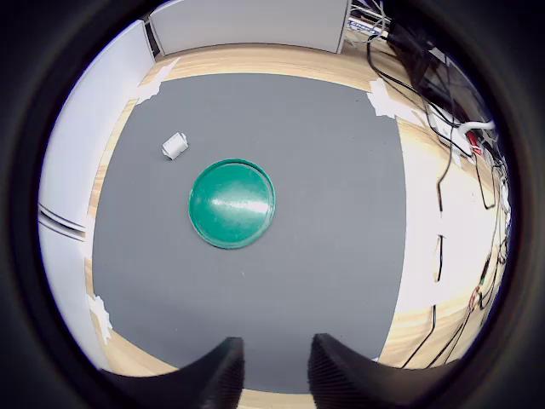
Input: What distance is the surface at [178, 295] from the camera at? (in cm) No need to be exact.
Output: 21 cm
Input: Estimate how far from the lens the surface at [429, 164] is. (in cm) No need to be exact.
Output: 24 cm
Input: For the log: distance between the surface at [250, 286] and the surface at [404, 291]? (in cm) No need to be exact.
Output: 17 cm
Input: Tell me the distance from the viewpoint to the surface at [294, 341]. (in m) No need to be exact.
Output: 0.20 m
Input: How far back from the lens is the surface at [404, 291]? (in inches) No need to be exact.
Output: 8 in
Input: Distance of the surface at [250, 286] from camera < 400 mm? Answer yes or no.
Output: yes
